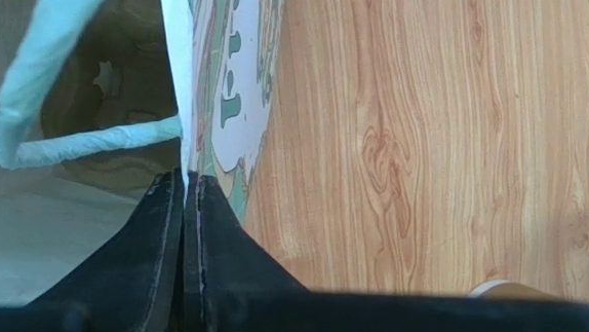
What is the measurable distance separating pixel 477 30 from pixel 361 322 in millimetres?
461

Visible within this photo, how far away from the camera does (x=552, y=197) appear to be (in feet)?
1.701

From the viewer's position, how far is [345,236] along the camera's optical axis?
467 millimetres

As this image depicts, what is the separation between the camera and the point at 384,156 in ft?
1.526

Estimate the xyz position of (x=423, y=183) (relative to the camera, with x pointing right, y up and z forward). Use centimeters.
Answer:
(8.6, -1.1, 47.9)

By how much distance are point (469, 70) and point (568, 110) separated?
0.087m

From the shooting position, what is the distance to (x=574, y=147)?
516 millimetres

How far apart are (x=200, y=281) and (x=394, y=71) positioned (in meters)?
0.384

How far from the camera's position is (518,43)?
0.483 metres

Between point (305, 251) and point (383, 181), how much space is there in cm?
7.1

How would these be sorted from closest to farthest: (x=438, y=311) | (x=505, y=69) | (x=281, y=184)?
(x=438, y=311) < (x=281, y=184) < (x=505, y=69)

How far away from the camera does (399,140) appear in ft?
1.530

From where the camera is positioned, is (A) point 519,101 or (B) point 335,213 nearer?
(B) point 335,213

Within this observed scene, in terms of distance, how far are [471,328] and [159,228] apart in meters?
0.077

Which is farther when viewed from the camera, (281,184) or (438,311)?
(281,184)

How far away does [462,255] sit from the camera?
1.648 feet

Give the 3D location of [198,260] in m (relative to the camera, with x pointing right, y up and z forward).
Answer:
(-0.014, -0.013, 0.094)

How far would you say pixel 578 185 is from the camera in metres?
0.524

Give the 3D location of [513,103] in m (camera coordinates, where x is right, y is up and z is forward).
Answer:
(0.150, 0.045, 0.491)

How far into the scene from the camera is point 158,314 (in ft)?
0.246

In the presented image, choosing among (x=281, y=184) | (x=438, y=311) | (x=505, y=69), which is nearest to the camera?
(x=438, y=311)

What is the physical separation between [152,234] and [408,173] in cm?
38.3
